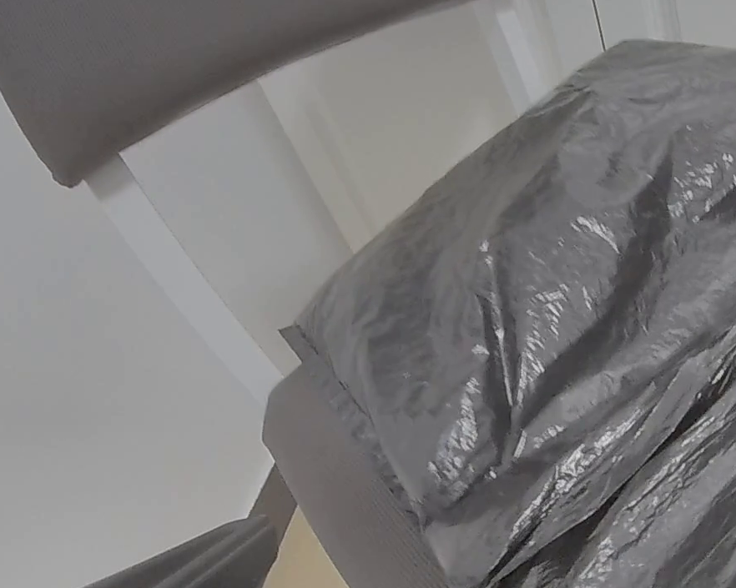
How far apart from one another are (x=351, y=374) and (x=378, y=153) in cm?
39.4

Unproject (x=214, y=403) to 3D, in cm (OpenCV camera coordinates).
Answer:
(-25.8, 17.6, 70.8)

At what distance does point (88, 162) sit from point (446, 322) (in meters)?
0.210

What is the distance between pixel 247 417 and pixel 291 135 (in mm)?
474

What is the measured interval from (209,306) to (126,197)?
0.083 m

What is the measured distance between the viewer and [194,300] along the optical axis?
0.273m

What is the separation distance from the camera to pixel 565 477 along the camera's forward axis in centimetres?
9.2

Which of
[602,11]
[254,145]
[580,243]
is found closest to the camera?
[580,243]

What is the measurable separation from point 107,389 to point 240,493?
0.302 metres

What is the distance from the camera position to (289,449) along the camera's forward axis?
24.5 centimetres

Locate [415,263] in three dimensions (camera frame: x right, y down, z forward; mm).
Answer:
(23, -15, 215)

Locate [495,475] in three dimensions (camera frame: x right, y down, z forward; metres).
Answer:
(0.035, 0.052, 0.113)

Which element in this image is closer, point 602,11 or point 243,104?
point 602,11

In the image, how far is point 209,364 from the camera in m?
0.701

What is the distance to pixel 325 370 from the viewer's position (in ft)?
0.872

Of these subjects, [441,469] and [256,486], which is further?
[256,486]

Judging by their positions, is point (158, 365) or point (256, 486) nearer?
point (158, 365)

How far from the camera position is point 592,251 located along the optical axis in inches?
5.76

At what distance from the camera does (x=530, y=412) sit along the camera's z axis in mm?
119

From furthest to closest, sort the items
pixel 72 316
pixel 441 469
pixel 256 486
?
pixel 256 486 → pixel 72 316 → pixel 441 469

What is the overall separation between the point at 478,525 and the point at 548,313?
77mm

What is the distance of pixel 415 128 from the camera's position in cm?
48.6

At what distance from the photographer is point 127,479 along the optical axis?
1.900 feet
